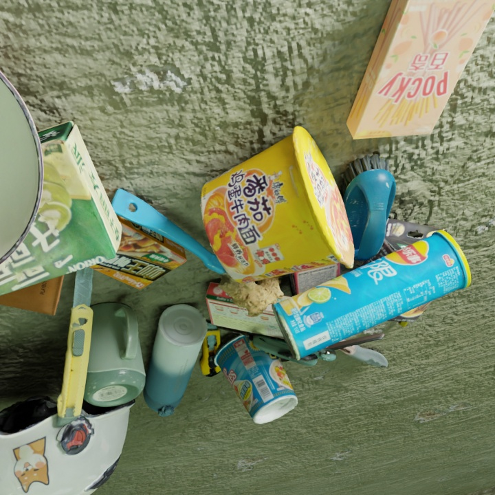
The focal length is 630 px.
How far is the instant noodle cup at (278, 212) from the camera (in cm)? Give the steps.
Edge pixels: (303, 127), (345, 266)
True span across the line of sight ≈ 14.0 cm
Span in the image = √((345 − 303)² + (266 − 127)²) = 145 px
Depth = focal length × true span ÷ span in the image = 630 × 14.0 ÷ 145 = 60.8 cm
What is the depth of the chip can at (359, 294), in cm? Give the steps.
Edge pixels: (283, 332), (463, 253)
True span across the line of sight ≈ 22.2 cm
Span in the image = √((463 − 283)² + (332 − 253)²) = 197 px
Depth = focal length × true span ÷ span in the image = 630 × 22.2 ÷ 197 = 71.0 cm
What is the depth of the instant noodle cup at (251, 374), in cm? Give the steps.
Edge pixels: (232, 339), (282, 415)
True span across the line of sight ≈ 13.3 cm
Span in the image = √((282 − 232)² + (415 − 339)²) = 91 px
Depth = focal length × true span ÷ span in the image = 630 × 13.3 ÷ 91 = 92.1 cm
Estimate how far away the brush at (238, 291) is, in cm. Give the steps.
Edge pixels: (111, 204), (277, 301)
True span across the line of sight ≈ 21.0 cm
Span in the image = √((277 − 111)² + (301 − 204)²) = 192 px
Depth = focal length × true span ÷ span in the image = 630 × 21.0 ÷ 192 = 68.9 cm
